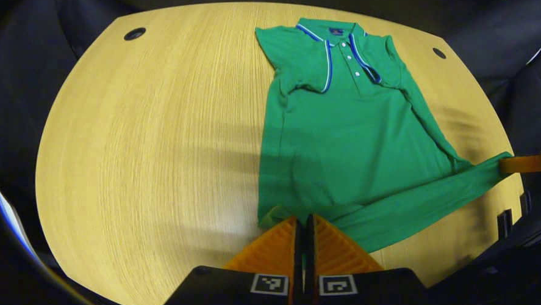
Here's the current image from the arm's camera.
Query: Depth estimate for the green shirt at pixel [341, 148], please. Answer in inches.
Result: ~9.4 in
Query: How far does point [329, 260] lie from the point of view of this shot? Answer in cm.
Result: ~9.0 cm
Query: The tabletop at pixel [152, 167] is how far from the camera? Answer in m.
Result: ~0.229 m
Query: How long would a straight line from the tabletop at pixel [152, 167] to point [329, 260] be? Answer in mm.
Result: ~241 mm
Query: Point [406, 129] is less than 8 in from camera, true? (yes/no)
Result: no
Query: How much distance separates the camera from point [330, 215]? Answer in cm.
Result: ~20.2 cm
